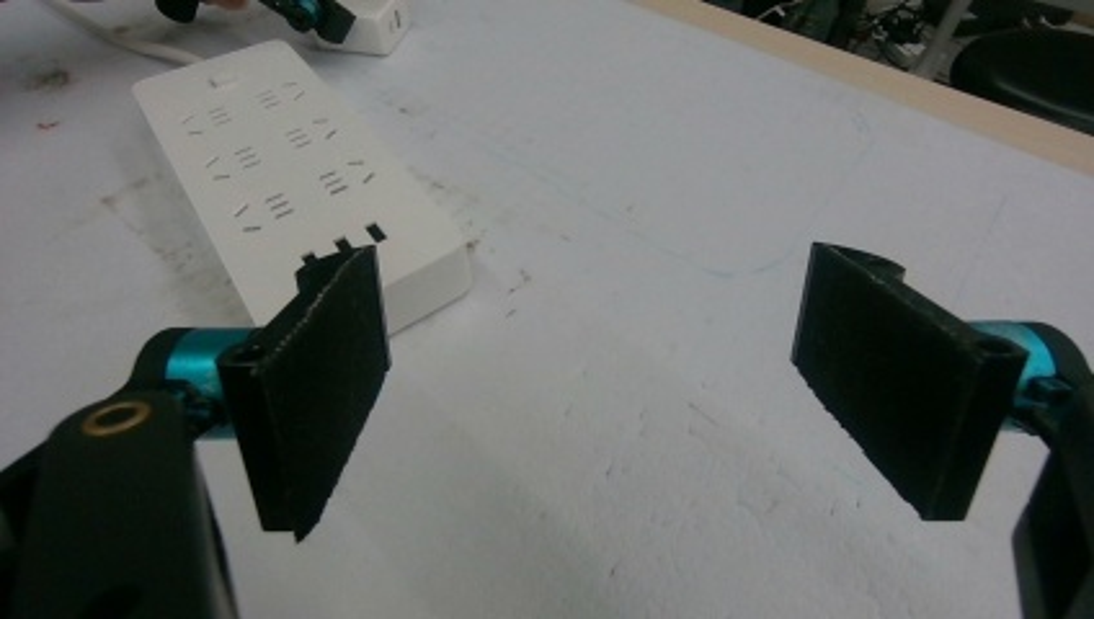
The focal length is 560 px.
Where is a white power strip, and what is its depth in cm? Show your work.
Position in the image: (298, 186)
Edges: (212, 236), (383, 145)
Size in pixels = √((383 − 212)² + (236 − 145)²) = 194 px
True size ≈ 8.4 cm
Distance = focal length × true size ÷ size in pixels = 560 × 8.4 ÷ 194 = 24.2 cm
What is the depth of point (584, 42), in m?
0.389
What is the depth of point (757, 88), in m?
0.352
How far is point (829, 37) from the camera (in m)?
1.508
